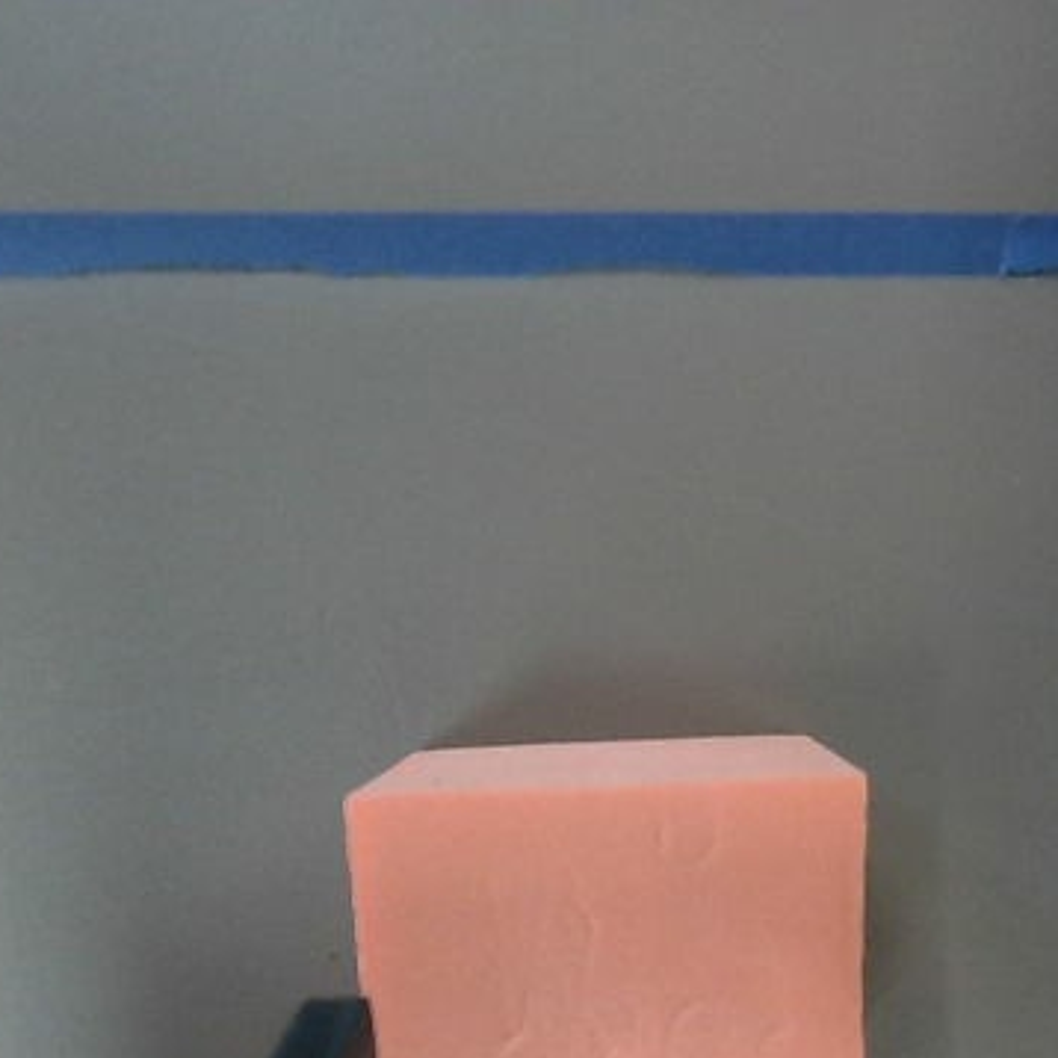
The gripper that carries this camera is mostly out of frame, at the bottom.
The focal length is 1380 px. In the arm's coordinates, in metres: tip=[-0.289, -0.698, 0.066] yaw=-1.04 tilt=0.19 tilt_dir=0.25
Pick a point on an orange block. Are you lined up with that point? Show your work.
Orange block: pixel (610, 1018)
Spot straight below the gripper: (787, 1033)
Error right in the picture ≈ -0.020 m
Error up in the picture ≈ 0.003 m
Picture right, in the arm's axes = (cos(yaw), sin(yaw)) = (cos(-1.04), sin(-1.04)) = (0.506, -0.862)
Picture up, in the arm's axes = (-sin(yaw), cos(yaw)) = (0.862, 0.506)
Move = error right × picture right + error up × picture up = -0.020 × (0.506, -0.862) + 0.003 × (0.862, 0.506) = (-0.008, 0.019) m
New position = tip + move = (-0.289, -0.698) + (-0.008, 0.019) = (-0.297, -0.679) m
Distance to move = √((-0.008)² + 0.019²) = 0.021 m
Lined up (within 0.02 m)? 0.021 ≥ 0.02, so no
